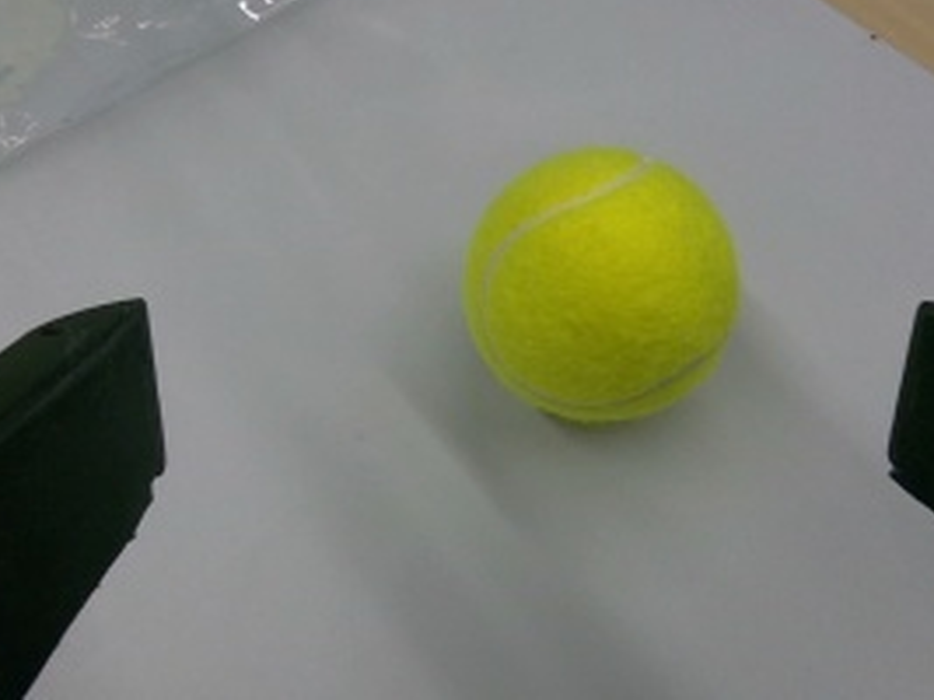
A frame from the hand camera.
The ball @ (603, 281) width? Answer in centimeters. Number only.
6.3

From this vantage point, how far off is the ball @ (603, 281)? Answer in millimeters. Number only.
157

